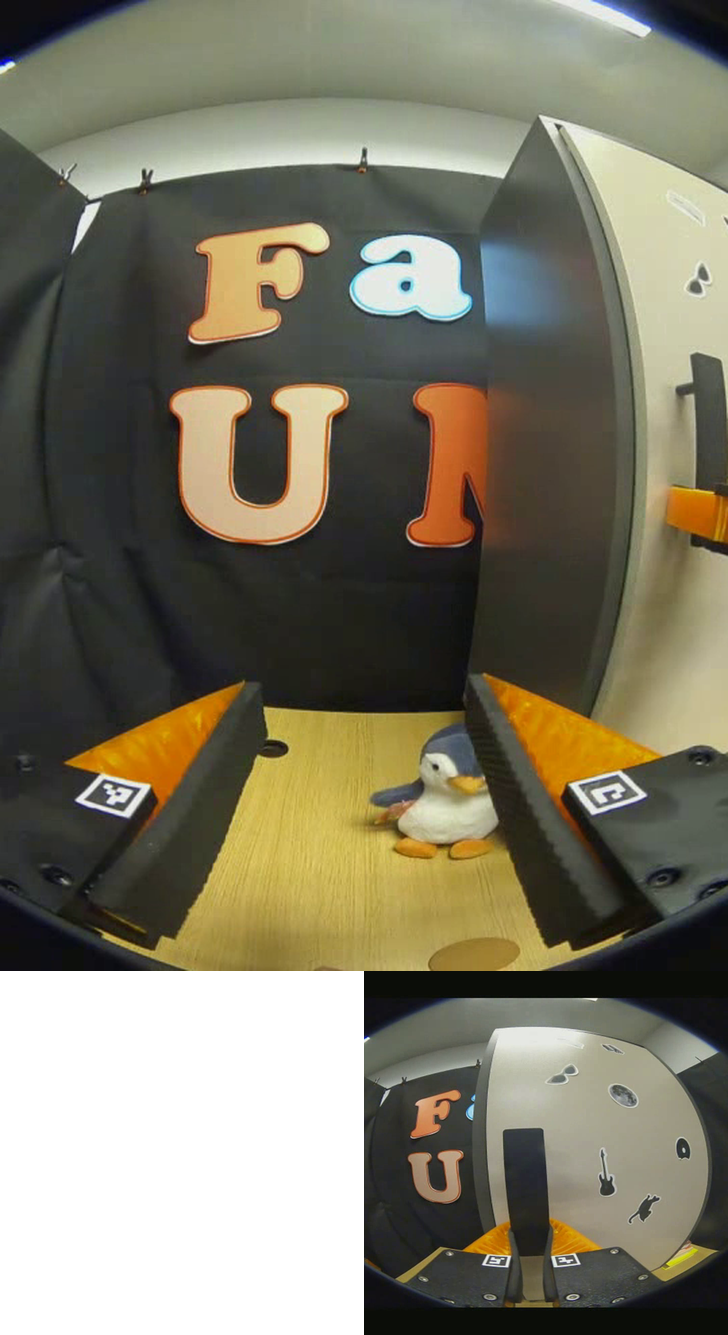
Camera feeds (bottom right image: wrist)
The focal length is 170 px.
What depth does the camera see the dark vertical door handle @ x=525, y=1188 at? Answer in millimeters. 117mm
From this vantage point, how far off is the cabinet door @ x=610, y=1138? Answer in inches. 7.1in
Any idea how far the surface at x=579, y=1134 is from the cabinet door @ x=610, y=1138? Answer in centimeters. 3.9cm
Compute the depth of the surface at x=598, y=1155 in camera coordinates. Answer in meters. 0.174m
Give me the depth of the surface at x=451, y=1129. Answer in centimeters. 68.3cm
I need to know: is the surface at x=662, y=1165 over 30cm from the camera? no
